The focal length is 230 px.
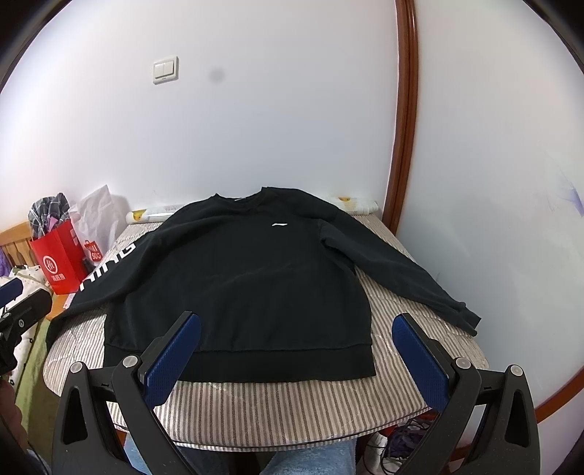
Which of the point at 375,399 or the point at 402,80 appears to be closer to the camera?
the point at 375,399

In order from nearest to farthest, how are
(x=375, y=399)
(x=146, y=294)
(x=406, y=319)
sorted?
(x=406, y=319) → (x=375, y=399) → (x=146, y=294)

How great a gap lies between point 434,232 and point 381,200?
0.272 meters

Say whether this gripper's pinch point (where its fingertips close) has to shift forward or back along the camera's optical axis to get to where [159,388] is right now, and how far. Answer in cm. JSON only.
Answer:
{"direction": "back", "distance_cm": 6.7}

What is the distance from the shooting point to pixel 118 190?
25.73 inches

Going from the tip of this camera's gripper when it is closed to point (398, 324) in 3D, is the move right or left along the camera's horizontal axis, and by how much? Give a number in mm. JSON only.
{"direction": "right", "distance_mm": 53}

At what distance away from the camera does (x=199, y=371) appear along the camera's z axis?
0.947 ft

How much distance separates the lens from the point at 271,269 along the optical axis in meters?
0.486

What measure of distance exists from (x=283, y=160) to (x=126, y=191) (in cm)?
61.4

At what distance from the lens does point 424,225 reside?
2.180 feet

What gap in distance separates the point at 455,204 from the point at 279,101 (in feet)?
1.997

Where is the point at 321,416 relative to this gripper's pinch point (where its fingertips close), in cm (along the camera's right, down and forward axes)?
(3.7, 20.1, 12.1)

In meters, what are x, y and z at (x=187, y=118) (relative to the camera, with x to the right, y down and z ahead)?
(-0.343, -0.415, 0.581)

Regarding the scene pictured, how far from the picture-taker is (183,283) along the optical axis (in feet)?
1.462

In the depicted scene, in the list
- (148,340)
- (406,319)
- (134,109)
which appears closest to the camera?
(406,319)

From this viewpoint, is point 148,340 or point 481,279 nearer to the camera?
point 148,340

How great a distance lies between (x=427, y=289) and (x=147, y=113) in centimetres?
96.0

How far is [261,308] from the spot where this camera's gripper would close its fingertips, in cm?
28.3

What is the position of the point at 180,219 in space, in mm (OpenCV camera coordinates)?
(-353, -86, 633)

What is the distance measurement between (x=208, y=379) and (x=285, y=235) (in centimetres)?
41.9

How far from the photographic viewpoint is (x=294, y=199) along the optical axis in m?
0.717

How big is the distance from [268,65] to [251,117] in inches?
7.26

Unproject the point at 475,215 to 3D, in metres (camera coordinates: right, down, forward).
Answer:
(0.469, -0.083, 0.441)

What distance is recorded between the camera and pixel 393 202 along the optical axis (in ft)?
2.603

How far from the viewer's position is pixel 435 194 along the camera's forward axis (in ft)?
1.934

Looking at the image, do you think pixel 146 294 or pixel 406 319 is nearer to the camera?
pixel 406 319

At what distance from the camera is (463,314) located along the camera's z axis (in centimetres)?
38.4
